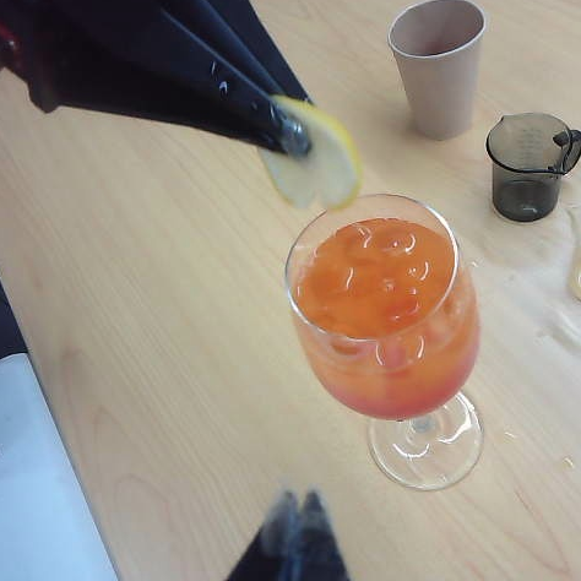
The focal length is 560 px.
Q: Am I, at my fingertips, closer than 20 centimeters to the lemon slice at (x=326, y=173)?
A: yes
